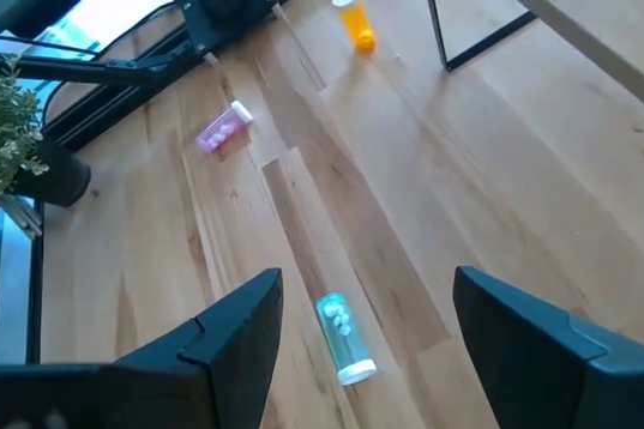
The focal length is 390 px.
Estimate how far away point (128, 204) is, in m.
0.459
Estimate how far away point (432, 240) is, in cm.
30.2
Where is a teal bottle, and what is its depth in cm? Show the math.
Position in the image: (344, 338)
Opposite edges: (330, 292), (359, 380)
Size in the image = √((359 - 330)² + (380 - 292)²) = 93 px
Physical size ≈ 6.7 cm
Depth = focal length × physical size / size in the image = 390 × 6.7 / 93 = 28.1 cm
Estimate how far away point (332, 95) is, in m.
0.403
